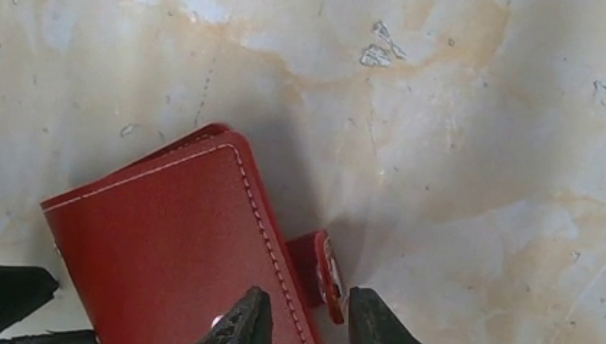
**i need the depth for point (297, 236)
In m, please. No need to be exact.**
0.18m.

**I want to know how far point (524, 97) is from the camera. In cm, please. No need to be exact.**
15cm.

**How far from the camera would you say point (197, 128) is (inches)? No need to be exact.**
7in.

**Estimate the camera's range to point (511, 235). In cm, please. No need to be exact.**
16cm.

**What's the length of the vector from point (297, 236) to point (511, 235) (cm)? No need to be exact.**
6cm.

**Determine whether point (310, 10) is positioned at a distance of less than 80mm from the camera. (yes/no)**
No.

